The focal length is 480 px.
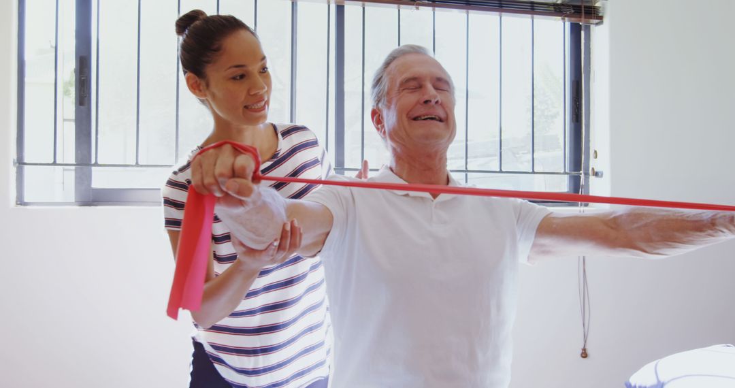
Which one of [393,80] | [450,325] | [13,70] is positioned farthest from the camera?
[13,70]

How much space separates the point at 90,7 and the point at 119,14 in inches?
4.6

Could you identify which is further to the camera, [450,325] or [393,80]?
[393,80]

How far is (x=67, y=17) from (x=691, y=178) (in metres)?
3.14

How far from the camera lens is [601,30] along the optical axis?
2.49m

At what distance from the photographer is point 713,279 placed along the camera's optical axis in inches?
99.3

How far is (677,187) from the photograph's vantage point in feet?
8.14

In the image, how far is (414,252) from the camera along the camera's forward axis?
985 millimetres

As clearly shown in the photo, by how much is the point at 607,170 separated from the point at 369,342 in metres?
1.95

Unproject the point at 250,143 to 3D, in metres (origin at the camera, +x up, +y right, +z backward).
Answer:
(0.12, -0.29, -1.17)

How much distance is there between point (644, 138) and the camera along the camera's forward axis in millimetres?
2451

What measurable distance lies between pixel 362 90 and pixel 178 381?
5.29 feet

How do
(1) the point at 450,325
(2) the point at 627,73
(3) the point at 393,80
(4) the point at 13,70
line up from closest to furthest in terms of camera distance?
(1) the point at 450,325
(3) the point at 393,80
(4) the point at 13,70
(2) the point at 627,73

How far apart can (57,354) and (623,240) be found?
219 cm

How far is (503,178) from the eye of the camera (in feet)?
8.55

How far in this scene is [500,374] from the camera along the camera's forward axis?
993 millimetres

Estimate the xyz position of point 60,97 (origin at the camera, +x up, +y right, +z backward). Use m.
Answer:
(0.44, -1.41, -2.20)

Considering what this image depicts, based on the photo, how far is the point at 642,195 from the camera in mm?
2463

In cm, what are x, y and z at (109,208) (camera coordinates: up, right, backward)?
(-6, -112, -209)

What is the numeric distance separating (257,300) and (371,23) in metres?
1.73

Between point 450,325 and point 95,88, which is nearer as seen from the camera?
point 450,325

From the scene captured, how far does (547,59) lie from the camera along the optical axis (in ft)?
8.61

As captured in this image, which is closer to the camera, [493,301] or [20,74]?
[493,301]
